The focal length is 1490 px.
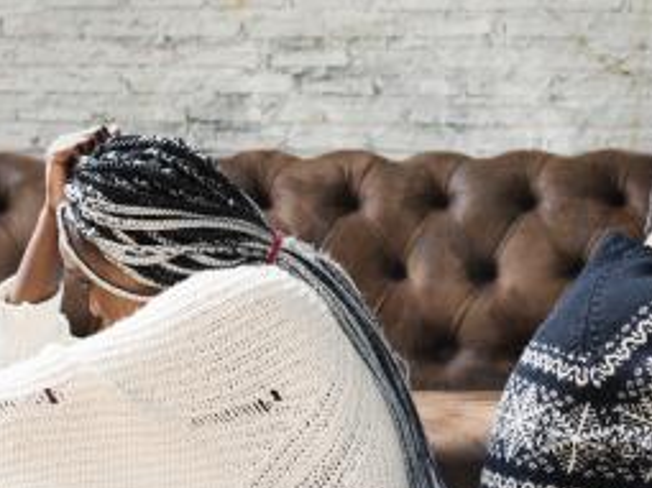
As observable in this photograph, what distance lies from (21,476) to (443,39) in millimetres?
1898

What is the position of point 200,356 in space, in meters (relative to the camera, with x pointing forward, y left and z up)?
(1.55, 0.13, -0.12)

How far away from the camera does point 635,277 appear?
166 centimetres

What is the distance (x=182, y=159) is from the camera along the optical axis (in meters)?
1.74

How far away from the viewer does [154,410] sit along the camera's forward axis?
1546 mm

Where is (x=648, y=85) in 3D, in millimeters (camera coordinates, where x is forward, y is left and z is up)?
(3210, -697, 344)

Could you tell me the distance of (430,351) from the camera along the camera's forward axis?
2.84 meters

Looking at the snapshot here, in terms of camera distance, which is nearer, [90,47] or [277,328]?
[277,328]

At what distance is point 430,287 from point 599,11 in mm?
803

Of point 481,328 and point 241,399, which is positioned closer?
point 241,399

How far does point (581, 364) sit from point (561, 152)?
162 cm

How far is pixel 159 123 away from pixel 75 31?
0.27m

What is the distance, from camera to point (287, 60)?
3278 mm

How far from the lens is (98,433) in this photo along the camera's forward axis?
156cm

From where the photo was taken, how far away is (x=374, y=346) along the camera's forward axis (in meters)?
1.85

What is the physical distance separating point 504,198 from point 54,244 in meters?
1.12

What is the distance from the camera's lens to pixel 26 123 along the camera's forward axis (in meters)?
3.32

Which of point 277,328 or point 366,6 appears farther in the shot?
point 366,6

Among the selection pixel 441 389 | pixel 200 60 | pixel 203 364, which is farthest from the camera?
pixel 200 60

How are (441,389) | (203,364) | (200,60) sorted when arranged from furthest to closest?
(200,60) → (441,389) → (203,364)

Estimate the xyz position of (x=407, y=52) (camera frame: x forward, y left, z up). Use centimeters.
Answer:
(326, -18, 42)

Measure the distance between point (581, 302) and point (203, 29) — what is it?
5.87 feet

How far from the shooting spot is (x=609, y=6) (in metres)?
3.22
